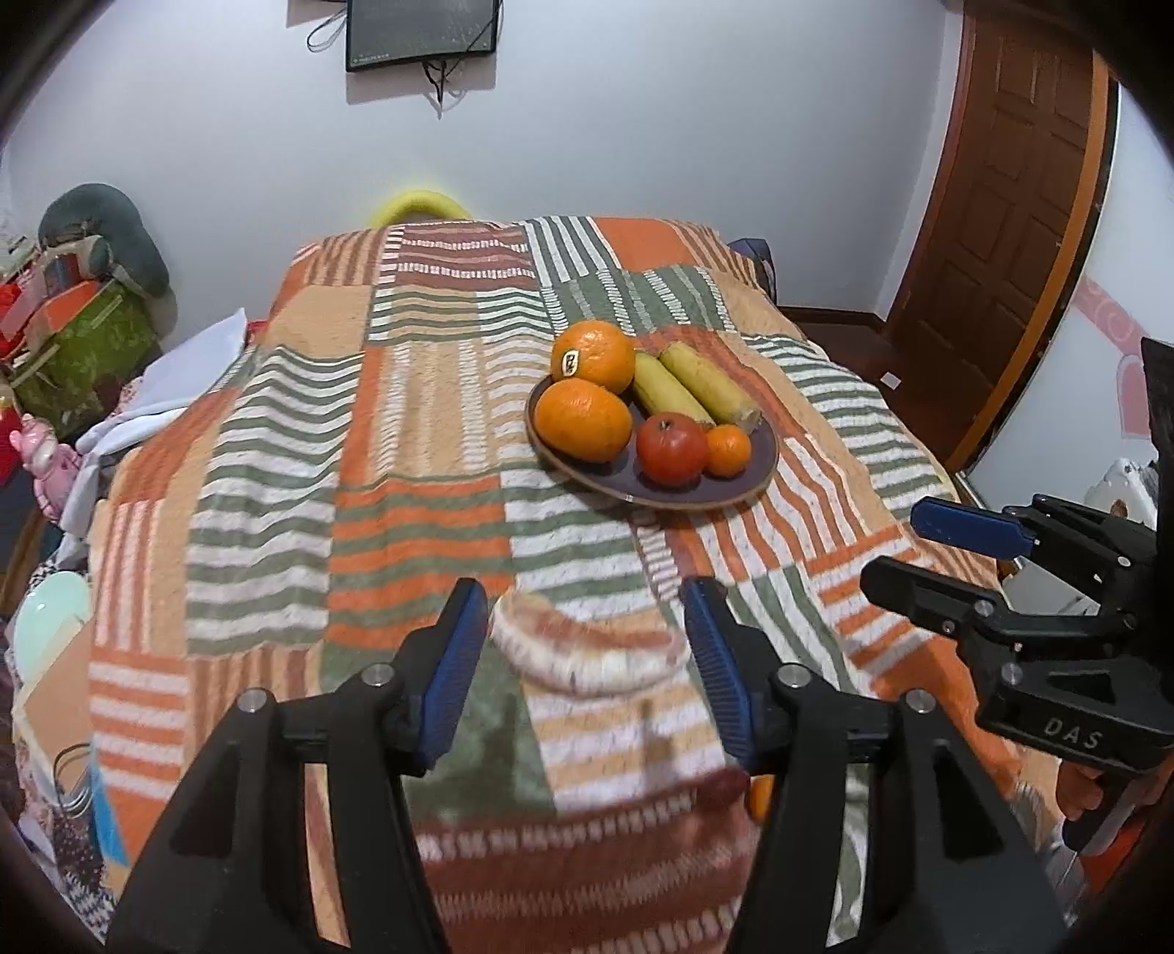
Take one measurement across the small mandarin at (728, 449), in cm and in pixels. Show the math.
Actual span ~ 3.7 cm
Edge pixels: (727, 478), (729, 424)
Span in the image = sqrt((729 - 727)**2 + (478 - 424)**2) = 54 px
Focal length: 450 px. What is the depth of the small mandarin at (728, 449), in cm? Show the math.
Depth = focal length * actual span / span in the image = 450 * 3.7 / 54 = 30.8 cm
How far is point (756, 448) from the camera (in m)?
0.335
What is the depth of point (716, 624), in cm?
9.5
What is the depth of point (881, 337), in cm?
188.0
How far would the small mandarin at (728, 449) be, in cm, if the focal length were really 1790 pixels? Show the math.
Depth = focal length * actual span / span in the image = 1790 * 3.7 / 54 = 122.6 cm
